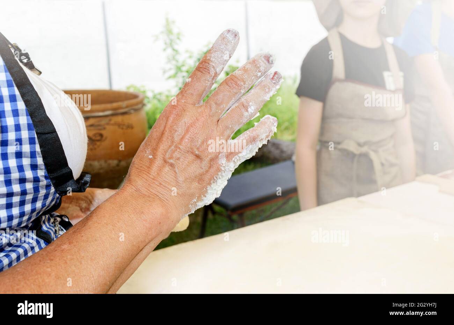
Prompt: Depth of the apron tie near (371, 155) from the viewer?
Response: ~2.66 m

